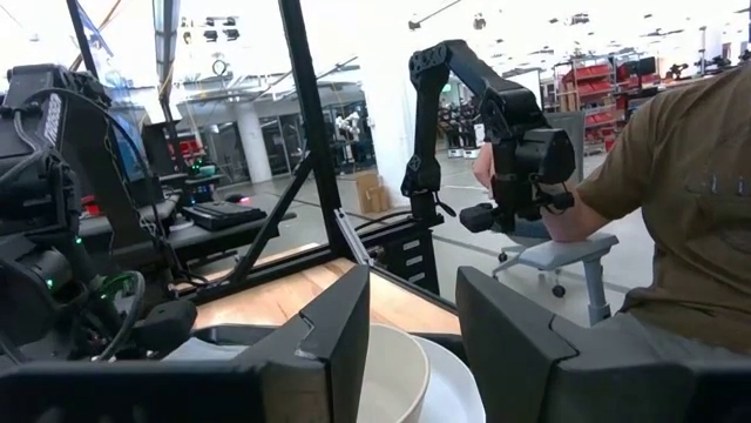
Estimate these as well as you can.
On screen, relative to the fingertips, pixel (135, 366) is lower.
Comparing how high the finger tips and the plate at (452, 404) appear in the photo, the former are higher.
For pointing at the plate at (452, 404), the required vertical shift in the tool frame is down.
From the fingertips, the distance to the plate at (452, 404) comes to 28.7 centimetres.
